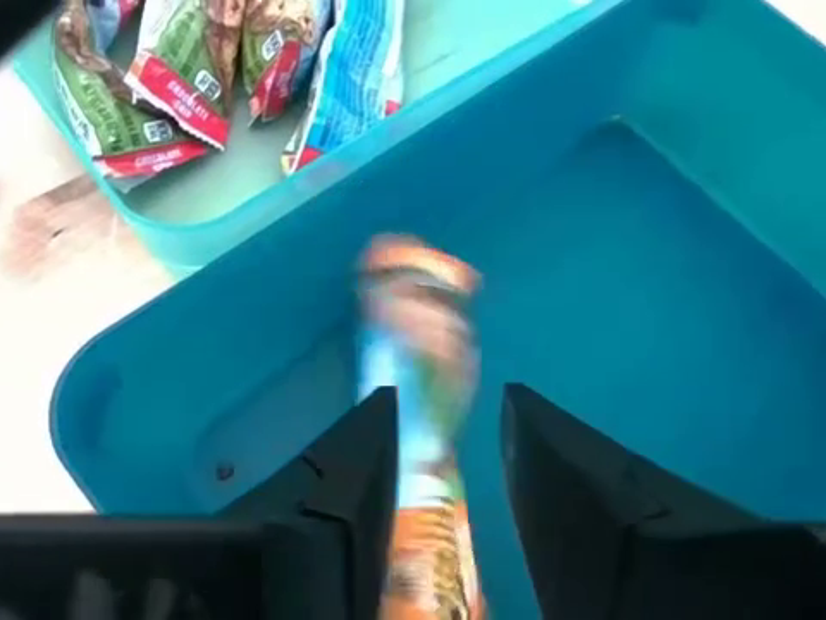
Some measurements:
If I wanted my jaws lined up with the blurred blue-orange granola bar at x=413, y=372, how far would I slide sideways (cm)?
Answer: 0.7 cm left
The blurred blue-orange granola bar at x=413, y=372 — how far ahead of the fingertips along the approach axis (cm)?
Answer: 4.8 cm
